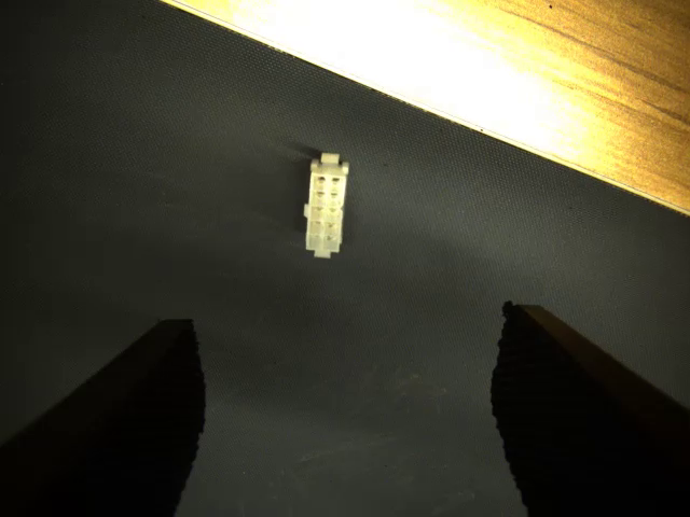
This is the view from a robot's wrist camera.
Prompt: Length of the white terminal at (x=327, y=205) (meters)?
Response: It's about 0.029m long.

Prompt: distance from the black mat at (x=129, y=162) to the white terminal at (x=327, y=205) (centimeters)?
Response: Looks like 5.6cm.

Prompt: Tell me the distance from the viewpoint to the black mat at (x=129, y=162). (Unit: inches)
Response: Approximately 7.2in.

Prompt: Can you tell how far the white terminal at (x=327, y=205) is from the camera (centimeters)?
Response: Depth: 18.0cm.

